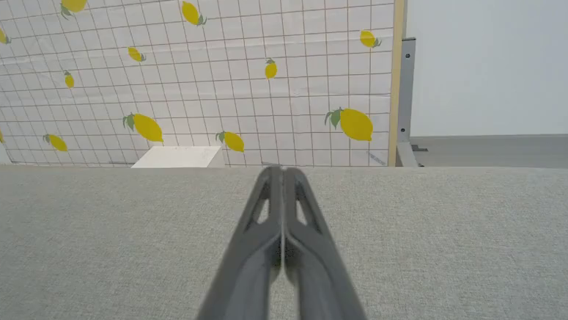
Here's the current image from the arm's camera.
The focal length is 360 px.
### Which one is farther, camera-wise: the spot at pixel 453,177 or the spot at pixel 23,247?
spot at pixel 453,177

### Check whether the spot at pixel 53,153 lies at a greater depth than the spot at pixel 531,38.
Yes.

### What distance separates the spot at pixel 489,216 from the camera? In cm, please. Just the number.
34

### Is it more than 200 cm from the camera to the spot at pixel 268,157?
No.

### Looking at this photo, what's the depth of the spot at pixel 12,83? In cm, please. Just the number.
105

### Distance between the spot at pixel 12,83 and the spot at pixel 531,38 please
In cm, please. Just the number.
147

